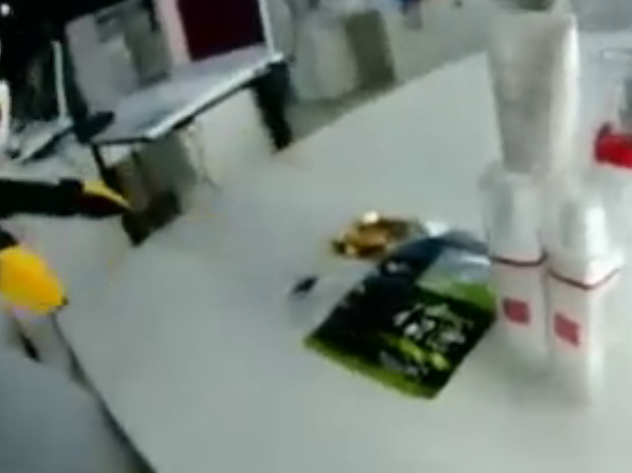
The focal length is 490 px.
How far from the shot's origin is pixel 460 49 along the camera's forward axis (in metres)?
2.625

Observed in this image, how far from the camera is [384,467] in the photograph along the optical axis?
22.9 cm

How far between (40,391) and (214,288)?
190mm

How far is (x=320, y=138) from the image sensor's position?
2.419ft

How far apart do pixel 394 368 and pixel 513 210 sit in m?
0.132

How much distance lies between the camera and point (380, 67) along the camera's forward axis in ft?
11.239

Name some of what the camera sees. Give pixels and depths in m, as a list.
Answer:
- tube [534, 79]: 0.198 m

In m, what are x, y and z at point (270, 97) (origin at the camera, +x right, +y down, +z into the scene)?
(-0.100, -0.273, 0.940)

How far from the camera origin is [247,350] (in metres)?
0.355

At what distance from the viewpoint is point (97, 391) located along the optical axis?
0.387 m

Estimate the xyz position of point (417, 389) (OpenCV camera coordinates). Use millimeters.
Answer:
(56, 88, 264)

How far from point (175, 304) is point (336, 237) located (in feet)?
0.552

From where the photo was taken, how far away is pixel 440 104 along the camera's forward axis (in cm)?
71.7

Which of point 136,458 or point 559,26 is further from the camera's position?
point 136,458

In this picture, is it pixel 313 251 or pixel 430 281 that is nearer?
pixel 430 281

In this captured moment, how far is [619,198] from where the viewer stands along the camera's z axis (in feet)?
0.576

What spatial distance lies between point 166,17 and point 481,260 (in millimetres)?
845

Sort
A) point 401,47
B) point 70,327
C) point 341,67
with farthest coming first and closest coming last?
1. point 341,67
2. point 401,47
3. point 70,327
